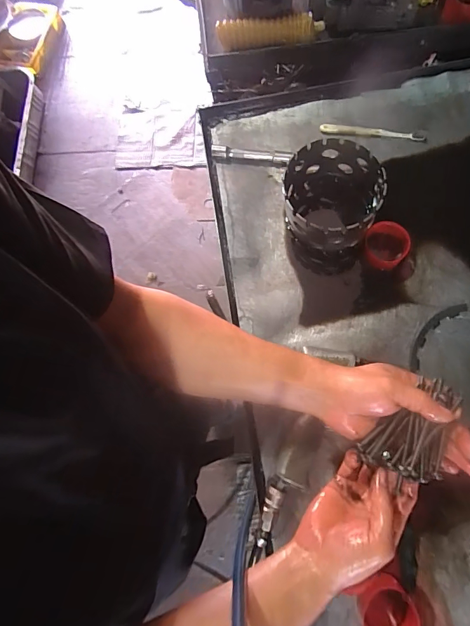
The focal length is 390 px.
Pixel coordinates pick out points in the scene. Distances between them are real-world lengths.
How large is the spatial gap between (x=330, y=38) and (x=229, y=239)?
1.279 feet

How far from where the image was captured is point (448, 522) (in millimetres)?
543

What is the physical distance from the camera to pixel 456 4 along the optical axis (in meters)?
0.54

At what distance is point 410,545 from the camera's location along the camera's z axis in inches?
21.69

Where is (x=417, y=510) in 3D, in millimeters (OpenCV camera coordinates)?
(256, 262, 556)

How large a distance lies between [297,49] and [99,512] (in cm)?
68.7

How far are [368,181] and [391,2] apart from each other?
0.32 m

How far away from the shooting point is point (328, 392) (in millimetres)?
411

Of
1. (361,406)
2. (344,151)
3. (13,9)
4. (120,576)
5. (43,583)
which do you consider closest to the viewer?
(43,583)

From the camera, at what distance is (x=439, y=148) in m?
0.60

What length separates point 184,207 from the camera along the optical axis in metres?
1.59

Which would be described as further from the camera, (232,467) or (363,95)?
(232,467)

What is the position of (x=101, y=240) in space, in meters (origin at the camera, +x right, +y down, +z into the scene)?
(-0.125, -0.077, 0.403)

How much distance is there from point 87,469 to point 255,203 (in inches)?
17.99

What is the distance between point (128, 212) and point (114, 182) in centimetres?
16.7

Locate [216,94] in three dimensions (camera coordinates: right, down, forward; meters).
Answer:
(-0.031, -0.411, 0.685)

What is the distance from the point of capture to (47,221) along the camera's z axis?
1.065 ft

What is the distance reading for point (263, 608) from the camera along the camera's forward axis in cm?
39.2

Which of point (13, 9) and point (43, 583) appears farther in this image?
point (13, 9)

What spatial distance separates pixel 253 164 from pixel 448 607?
68.1cm

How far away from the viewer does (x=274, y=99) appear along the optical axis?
64.6 cm

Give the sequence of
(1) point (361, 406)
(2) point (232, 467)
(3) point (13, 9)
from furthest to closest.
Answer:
(3) point (13, 9) → (2) point (232, 467) → (1) point (361, 406)

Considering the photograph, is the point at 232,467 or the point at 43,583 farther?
the point at 232,467
